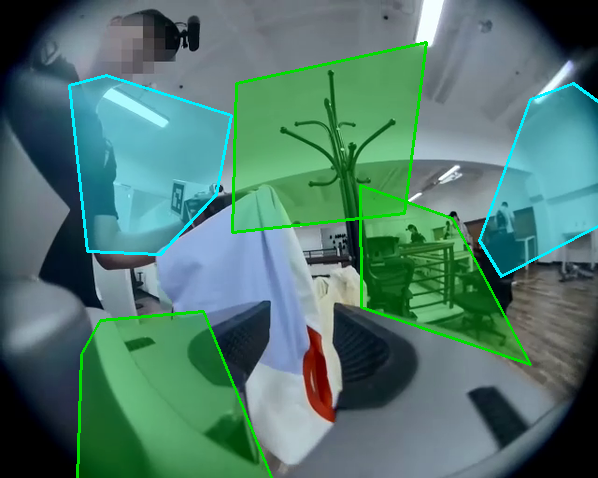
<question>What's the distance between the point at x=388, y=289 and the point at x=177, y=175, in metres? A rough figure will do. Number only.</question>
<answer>3.9</answer>
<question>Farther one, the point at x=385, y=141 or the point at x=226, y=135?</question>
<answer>point at x=226, y=135</answer>
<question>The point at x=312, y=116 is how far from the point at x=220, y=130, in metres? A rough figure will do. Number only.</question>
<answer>1.8</answer>
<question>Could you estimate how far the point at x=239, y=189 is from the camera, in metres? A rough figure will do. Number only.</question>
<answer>2.1</answer>
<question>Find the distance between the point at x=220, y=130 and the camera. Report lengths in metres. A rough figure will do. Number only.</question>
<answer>2.2</answer>
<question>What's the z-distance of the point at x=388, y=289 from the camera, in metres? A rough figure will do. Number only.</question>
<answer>0.9</answer>
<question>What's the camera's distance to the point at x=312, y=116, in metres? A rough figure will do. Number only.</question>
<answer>1.9</answer>
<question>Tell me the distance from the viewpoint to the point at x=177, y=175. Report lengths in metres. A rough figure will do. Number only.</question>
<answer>2.3</answer>
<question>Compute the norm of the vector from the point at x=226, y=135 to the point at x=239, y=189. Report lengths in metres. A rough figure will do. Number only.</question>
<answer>1.4</answer>
